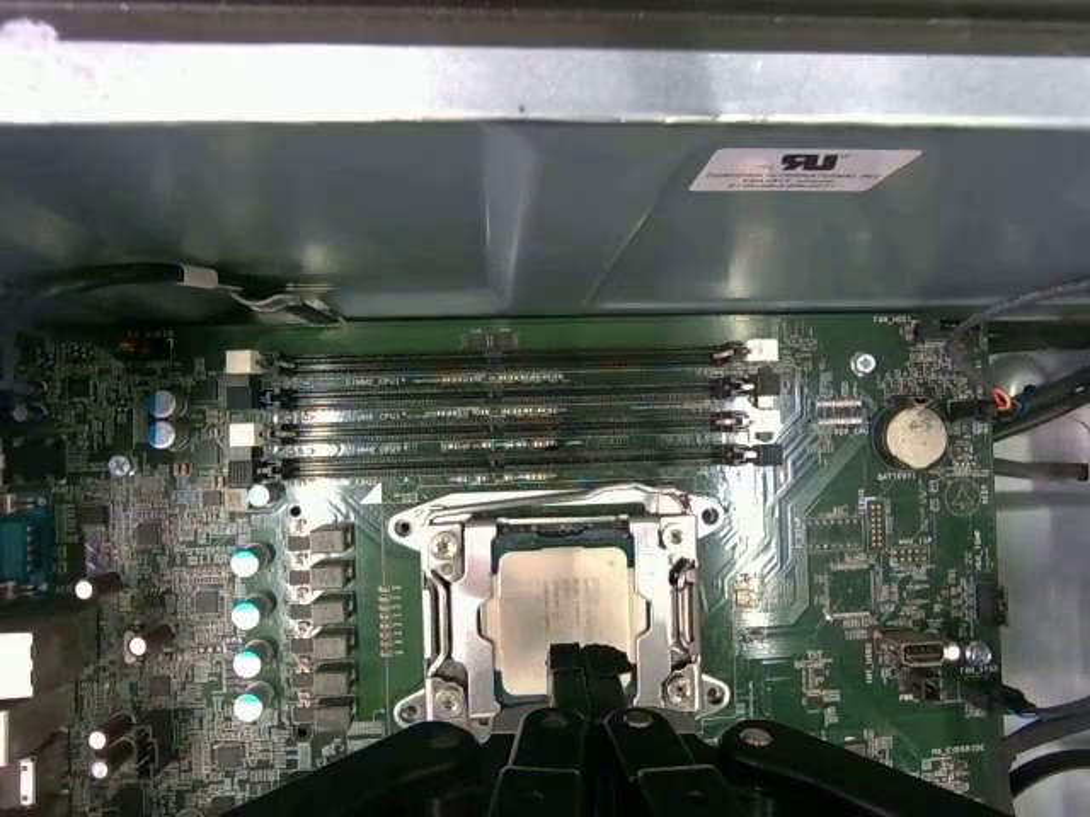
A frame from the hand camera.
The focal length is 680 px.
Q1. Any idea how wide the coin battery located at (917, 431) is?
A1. Roughly 2.3 centimetres

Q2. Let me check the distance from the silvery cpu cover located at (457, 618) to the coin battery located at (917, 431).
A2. Roughly 15.3 centimetres

